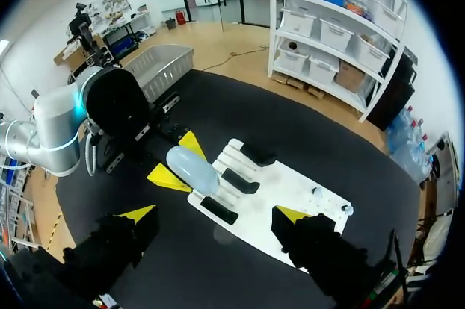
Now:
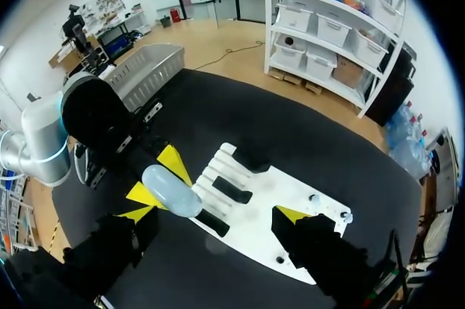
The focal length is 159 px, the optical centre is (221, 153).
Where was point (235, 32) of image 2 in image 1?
[239, 35]
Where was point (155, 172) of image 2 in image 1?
[178, 151]
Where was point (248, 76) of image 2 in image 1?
[252, 79]
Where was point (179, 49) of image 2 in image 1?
[188, 50]
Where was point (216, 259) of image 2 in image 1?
[223, 249]
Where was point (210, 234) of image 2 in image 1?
[218, 224]
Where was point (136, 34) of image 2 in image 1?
[141, 35]
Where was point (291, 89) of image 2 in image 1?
[295, 93]
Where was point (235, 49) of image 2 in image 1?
[240, 53]
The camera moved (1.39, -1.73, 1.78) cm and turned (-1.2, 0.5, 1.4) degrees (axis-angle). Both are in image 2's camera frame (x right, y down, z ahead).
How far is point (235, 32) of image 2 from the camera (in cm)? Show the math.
In image 1: (239, 35)
Lens distortion: too large to triangulate
Depth ≈ 213.0 cm
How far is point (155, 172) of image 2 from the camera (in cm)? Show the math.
In image 1: (178, 151)
Lens distortion: too large to triangulate
Depth ≈ 11.1 cm
